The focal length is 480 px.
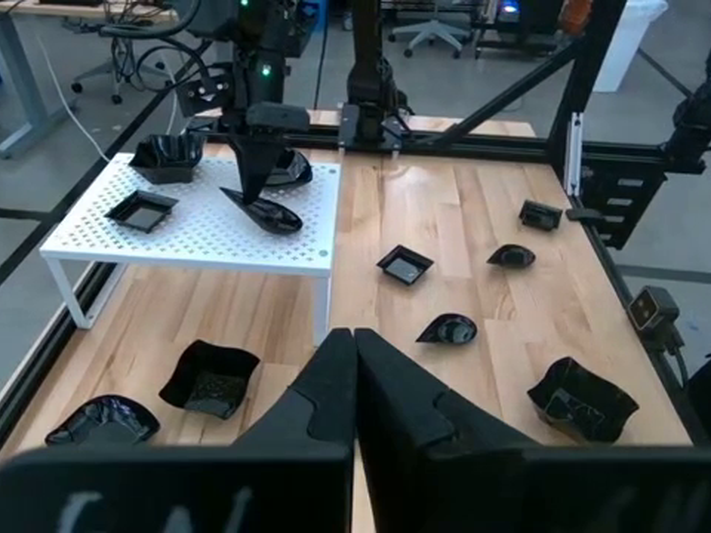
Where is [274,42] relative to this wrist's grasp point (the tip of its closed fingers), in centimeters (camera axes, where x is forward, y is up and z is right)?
(36.6, 24.5, -8.2)

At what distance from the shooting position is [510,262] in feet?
2.412

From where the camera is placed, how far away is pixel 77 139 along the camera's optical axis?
262.3cm

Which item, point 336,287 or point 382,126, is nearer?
point 336,287

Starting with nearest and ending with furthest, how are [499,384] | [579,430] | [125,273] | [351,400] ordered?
[351,400], [579,430], [499,384], [125,273]

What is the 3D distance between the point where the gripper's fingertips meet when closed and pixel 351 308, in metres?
0.543

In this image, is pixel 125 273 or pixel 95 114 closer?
pixel 125 273

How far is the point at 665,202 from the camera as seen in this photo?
256.8 centimetres

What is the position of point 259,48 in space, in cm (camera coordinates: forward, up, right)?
(47.1, 21.7, -9.6)

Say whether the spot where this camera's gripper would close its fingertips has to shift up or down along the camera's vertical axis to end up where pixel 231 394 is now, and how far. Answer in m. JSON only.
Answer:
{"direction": "down", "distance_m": 0.119}

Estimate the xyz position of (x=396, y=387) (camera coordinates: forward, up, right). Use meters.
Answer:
(0.076, -0.019, 0.006)

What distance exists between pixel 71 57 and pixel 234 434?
382.9 cm

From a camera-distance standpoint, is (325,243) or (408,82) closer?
(325,243)

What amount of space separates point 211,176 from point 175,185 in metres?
0.048

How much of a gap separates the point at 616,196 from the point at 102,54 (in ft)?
12.057

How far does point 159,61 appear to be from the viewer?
329.5cm

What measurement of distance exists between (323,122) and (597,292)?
2.077ft

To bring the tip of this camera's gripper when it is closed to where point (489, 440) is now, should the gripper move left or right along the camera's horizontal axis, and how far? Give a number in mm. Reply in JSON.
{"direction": "right", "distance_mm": 17}

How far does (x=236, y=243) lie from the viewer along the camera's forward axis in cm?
52.4

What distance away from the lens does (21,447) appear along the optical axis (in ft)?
1.502

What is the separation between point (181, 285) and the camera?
65.8 centimetres

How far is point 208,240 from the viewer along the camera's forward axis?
0.525m

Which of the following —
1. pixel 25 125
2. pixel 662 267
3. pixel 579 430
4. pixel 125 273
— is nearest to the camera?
pixel 579 430

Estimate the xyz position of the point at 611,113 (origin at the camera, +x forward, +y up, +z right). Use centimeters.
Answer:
(316.5, 96.5, 160.0)

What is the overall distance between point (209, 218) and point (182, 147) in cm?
12.4

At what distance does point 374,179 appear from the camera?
2.957 ft

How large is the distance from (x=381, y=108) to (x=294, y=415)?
0.901 meters
